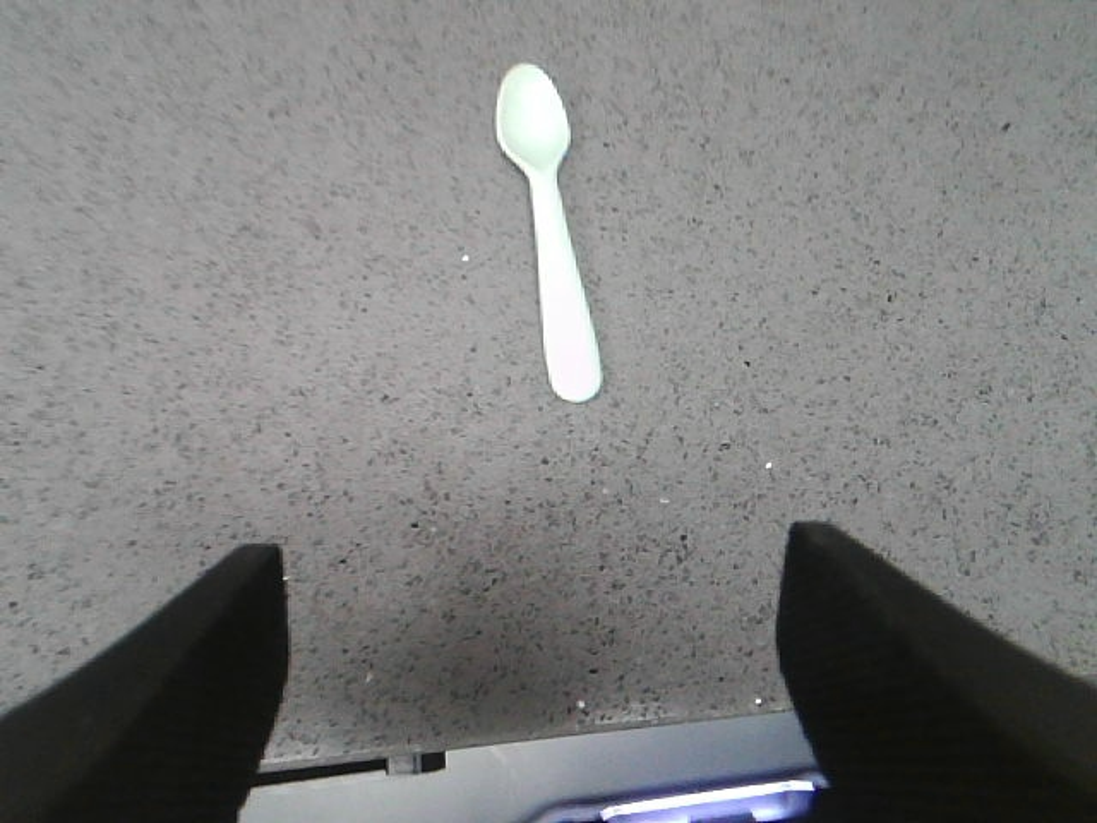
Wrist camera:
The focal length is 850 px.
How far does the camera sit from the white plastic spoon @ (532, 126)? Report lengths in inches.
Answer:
In this image, the depth of the white plastic spoon @ (532, 126) is roughly 14.6 inches.
